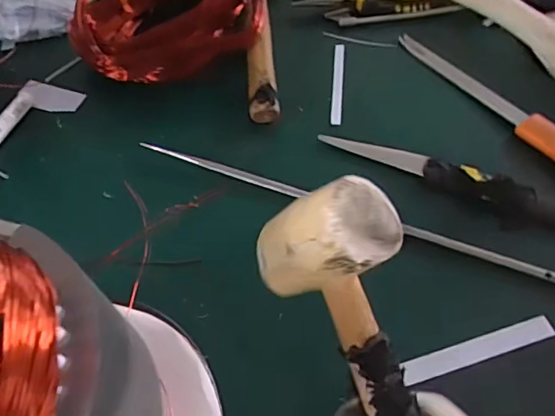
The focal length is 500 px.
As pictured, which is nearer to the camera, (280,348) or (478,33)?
(280,348)

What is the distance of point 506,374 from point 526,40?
1.050ft

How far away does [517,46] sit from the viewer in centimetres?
50.2

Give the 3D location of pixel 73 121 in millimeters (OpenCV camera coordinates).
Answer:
(-195, -82, 468)

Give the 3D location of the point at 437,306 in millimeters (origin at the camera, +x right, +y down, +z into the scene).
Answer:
(114, 70, 357)

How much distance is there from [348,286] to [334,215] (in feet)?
0.138

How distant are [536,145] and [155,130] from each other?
1.082ft

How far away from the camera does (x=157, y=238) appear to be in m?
0.393

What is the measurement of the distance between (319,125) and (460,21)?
0.742 feet

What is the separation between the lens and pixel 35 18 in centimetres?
51.9

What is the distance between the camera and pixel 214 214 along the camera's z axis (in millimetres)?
400

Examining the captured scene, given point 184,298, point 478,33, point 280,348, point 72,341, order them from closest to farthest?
point 72,341
point 280,348
point 184,298
point 478,33

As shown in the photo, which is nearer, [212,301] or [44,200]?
[212,301]

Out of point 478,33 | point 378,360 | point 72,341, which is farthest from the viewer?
point 478,33

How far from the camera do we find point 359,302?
23.4 centimetres

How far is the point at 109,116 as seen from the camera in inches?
18.37

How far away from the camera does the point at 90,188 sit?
422mm

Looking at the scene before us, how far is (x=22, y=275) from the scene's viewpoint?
185mm

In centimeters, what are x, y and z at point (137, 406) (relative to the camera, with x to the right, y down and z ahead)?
(-7.8, 11.1, 27.5)

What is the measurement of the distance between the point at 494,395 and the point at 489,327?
46 millimetres

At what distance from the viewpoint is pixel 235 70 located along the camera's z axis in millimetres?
494

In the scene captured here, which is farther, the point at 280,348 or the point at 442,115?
the point at 442,115

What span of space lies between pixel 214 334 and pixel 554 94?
376 millimetres
